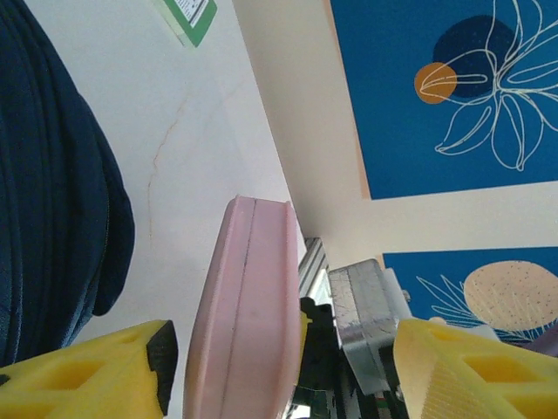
Which is closest to the camera between the point at column 253, row 32 and the point at column 370, row 267? Use a full sentence. Answer: Comparing the point at column 253, row 32 and the point at column 370, row 267, the smaller distance from the camera belongs to the point at column 370, row 267.
Of the point at column 469, row 363 and the point at column 322, row 394, which sits deeper in the scene? Use a full sentence. Answer: Between the point at column 322, row 394 and the point at column 469, row 363, the one that lies farther from the camera is the point at column 322, row 394.
Farther one, the point at column 115, row 238 or the point at column 160, row 379? Use a full sentence. Answer: Between the point at column 115, row 238 and the point at column 160, row 379, the greater distance from the camera belongs to the point at column 115, row 238.
Quick one: depth of the point at column 491, row 282, in cm? No need to be exact. Use a full sentence. Answer: The point at column 491, row 282 is at a depth of 65 cm.
